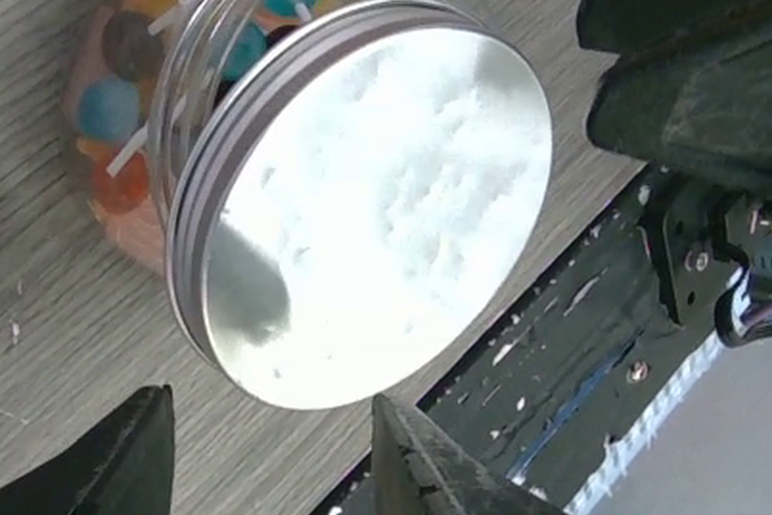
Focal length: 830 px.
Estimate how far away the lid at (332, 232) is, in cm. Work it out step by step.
Actual size: about 7.5 cm
Edges: (227, 373), (484, 30)
Size in the image = sqrt((484 - 227)^2 + (373 - 30)^2) = 429 px
Depth = focal length * actual size / size in the image = 830 * 7.5 / 429 = 14.5 cm
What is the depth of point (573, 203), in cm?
31.6
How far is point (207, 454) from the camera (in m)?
0.24
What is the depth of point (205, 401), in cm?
23.4
